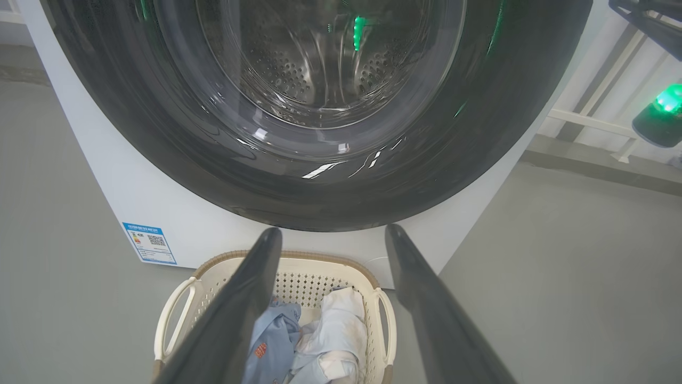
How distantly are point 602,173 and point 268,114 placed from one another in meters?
1.501

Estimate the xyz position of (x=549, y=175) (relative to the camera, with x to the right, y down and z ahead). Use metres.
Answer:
(0.882, -0.046, 1.085)

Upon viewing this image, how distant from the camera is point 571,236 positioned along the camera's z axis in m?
0.785

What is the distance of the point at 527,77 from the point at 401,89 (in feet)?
0.413

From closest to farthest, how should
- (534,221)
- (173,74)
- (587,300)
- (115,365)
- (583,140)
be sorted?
1. (173,74)
2. (115,365)
3. (587,300)
4. (534,221)
5. (583,140)

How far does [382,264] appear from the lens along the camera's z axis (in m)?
0.487

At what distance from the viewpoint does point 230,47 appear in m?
0.301

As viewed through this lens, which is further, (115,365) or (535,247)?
(535,247)

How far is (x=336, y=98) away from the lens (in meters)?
0.342

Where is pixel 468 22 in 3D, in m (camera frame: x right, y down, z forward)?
(0.114, -0.146, 0.229)

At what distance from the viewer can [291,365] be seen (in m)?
0.379

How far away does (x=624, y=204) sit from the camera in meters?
0.991

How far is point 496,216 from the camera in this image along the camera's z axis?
80.4 cm

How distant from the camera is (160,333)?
0.984 ft

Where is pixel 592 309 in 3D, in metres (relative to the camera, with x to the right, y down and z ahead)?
(0.591, 0.289, 0.588)

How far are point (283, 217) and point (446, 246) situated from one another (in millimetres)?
285

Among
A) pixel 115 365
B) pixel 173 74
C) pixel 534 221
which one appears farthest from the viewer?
pixel 534 221

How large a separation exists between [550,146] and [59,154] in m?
1.798

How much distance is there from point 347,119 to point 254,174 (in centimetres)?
13.8

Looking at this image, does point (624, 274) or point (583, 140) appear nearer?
point (624, 274)

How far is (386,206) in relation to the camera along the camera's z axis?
0.332 metres

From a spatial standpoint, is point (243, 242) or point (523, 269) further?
point (523, 269)

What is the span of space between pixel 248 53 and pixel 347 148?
0.540 ft
